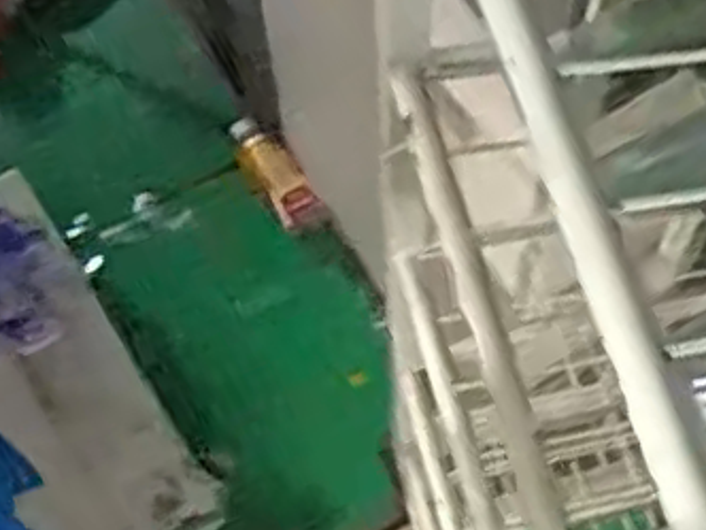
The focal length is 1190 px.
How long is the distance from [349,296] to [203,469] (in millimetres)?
352

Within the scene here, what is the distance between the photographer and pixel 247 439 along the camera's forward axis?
1.60m

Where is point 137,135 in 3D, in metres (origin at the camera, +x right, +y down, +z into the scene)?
(-0.285, -0.172, 1.604)

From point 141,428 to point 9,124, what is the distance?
0.47 m

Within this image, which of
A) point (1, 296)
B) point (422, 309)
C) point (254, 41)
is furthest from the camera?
point (254, 41)

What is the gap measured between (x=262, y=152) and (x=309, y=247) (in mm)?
144

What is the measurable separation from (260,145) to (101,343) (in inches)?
15.07

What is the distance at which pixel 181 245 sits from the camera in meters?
1.63

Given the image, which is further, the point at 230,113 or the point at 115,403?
the point at 230,113

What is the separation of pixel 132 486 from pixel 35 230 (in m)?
0.31

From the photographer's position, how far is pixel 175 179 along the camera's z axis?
63.93 inches

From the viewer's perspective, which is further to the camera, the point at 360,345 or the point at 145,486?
the point at 360,345

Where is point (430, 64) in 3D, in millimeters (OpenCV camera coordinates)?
(44, -114, 676)

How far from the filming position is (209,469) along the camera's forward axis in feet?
4.47

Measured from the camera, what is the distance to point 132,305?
5.328 feet

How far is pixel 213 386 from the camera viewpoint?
1.61 m

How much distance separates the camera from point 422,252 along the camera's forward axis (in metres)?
0.88

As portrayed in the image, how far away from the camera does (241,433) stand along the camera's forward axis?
1.60 m

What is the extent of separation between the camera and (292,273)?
1622mm

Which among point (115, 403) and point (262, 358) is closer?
point (115, 403)

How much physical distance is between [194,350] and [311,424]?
7.40 inches

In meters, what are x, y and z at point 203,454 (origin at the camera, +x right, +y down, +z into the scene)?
(-0.169, 0.214, 1.368)

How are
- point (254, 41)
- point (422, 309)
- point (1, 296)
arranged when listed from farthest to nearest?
point (254, 41) > point (1, 296) > point (422, 309)
